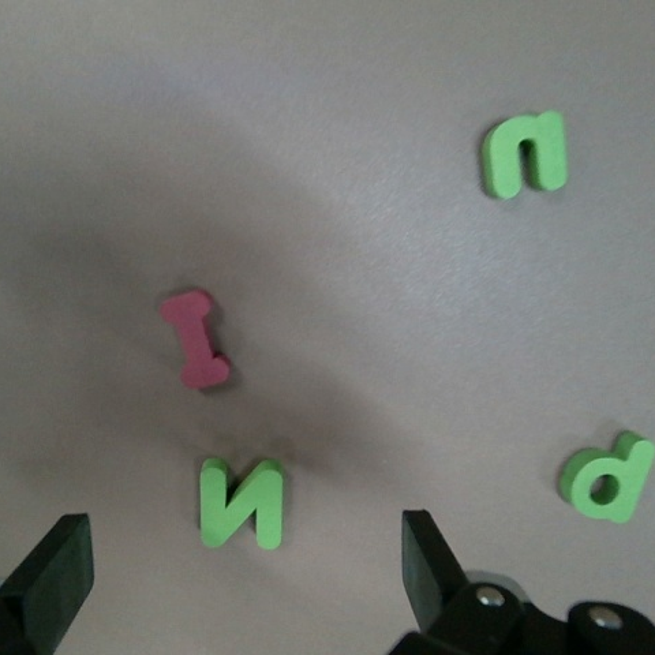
- the green N-shaped letter at pixel [257, 497] side-to-side offset: Right 0.2 cm.
- the green N-shaped letter at pixel [257, 497] distance along gripper axis: 2.3 cm.
